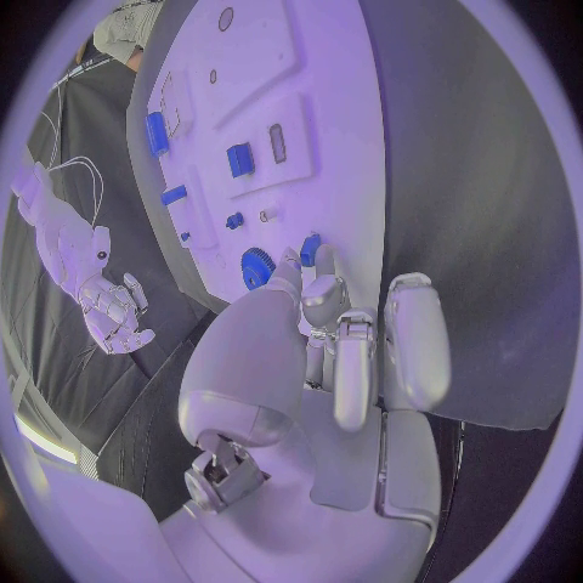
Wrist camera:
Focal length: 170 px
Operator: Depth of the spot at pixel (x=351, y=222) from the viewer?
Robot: ~0.119 m.
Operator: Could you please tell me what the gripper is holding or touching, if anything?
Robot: Apparently a small blue block
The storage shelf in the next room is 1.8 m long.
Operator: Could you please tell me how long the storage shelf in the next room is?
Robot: The storage shelf in the next room is 1.8 m long.
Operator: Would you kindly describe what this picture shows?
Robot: A robot hand reaches towards blue parts on a pale board, with a second robot hand resting over dark fabric to the left.
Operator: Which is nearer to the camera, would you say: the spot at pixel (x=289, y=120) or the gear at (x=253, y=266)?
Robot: The spot at pixel (x=289, y=120).
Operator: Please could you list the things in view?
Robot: Two robot hands, blue gear, blue blocks, pale board, dark fabric, white cables, part of a person
